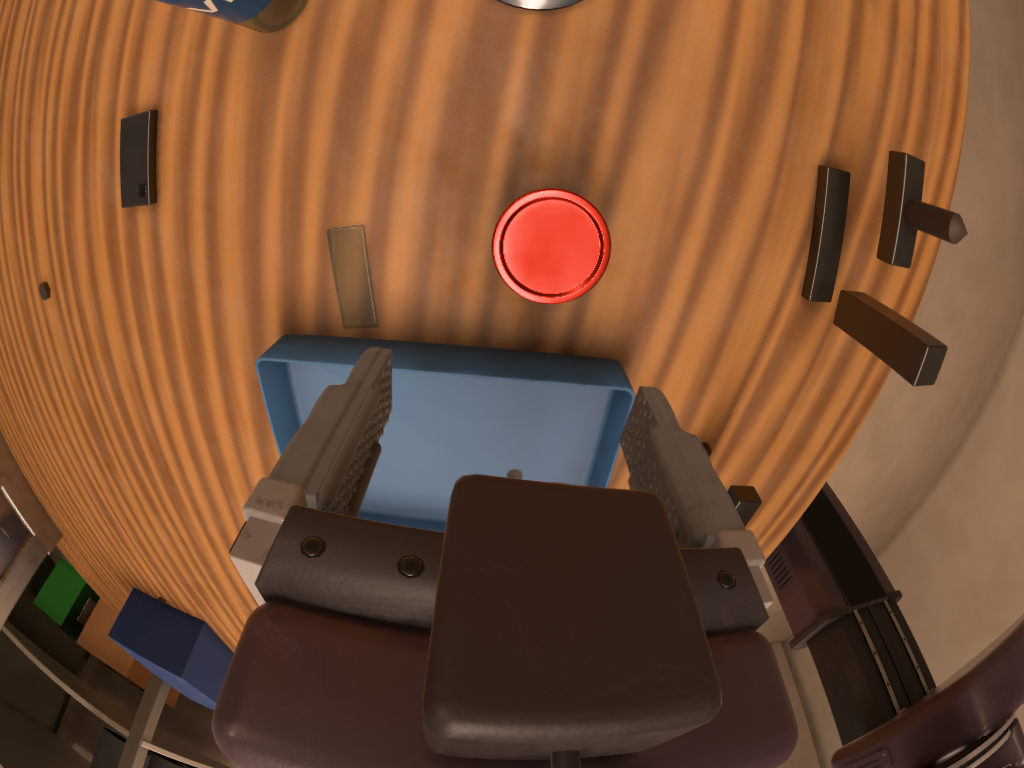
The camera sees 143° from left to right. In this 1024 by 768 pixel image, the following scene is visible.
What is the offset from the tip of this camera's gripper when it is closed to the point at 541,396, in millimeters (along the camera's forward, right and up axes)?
(194, 25, -5)

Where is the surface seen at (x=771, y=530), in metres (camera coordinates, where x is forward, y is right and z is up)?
(0.468, 0.362, -0.204)

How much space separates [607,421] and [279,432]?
0.297m

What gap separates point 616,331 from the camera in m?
0.323

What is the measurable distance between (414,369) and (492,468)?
0.498ft

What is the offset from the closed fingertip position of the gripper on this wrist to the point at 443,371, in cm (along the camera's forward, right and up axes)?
(12.9, -4.9, 1.4)

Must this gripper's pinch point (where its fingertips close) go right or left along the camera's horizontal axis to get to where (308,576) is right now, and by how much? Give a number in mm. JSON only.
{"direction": "left", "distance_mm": 34}

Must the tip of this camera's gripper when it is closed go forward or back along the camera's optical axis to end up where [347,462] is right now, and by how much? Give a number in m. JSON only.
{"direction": "back", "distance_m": 0.061}

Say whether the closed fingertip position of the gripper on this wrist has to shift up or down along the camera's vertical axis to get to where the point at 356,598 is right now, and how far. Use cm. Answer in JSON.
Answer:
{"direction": "down", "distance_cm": 2.9}

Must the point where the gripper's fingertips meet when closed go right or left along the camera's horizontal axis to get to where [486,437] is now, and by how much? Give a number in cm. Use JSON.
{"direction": "left", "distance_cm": 2.4}

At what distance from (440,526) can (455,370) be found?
220mm

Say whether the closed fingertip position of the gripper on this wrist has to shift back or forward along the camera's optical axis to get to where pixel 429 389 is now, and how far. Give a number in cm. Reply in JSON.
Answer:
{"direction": "forward", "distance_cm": 19.1}

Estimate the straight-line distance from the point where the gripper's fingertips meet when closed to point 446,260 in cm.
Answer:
17.5

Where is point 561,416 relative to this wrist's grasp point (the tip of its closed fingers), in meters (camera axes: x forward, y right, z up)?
(0.205, 0.043, -0.024)

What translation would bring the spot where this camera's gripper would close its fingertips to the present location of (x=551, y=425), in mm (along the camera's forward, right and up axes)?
(210, 35, -32)

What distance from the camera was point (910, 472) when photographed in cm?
154.5

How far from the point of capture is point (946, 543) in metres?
1.404

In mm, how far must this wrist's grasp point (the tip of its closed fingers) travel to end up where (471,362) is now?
149

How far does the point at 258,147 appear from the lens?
24.1 centimetres

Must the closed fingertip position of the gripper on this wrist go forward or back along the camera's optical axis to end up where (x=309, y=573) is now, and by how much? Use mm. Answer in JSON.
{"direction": "back", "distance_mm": 101}
